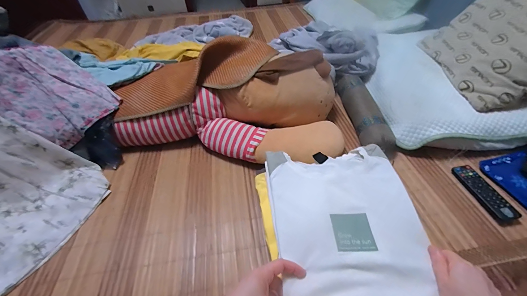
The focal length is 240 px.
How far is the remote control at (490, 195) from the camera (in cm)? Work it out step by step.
Edge pixels: (455, 166), (512, 223)
True size parallel to the image plane ≈ 18.5 cm
Size in the image = √((512 − 455)² + (223 − 166)²) = 81 px
Depth = focal length × true size ÷ size in the image = 240 × 18.5 ÷ 81 = 54.8 cm
